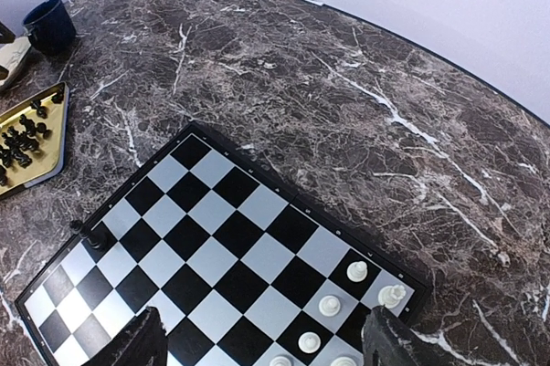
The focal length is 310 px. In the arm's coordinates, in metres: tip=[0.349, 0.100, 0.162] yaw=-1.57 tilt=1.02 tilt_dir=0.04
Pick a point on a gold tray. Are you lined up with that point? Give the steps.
Gold tray: at (47, 159)
Where the gripper would land, going straight down: (279, 336)
Gap right in the picture ≈ -0.296 m
Gap up in the picture ≈ 0.189 m
Picture right, in the arm's axes = (cos(yaw), sin(yaw)) = (cos(-1.57), sin(-1.57)) = (0.001, -1.000)
Picture up, in the arm's axes = (-sin(yaw), cos(yaw)) = (1.000, 0.001)
Move = gap right × picture right + gap up × picture up = -0.296 × (0.001, -1.000) + 0.189 × (1.000, 0.001) = (0.189, 0.296) m
New position = tip + move = (0.349, 0.100) + (0.189, 0.296) = (0.538, 0.396) m
Length of the move = √(0.189² + 0.296²) = 0.351 m
Lined up (within 0.02 m)? 0.351 ≥ 0.02, so no
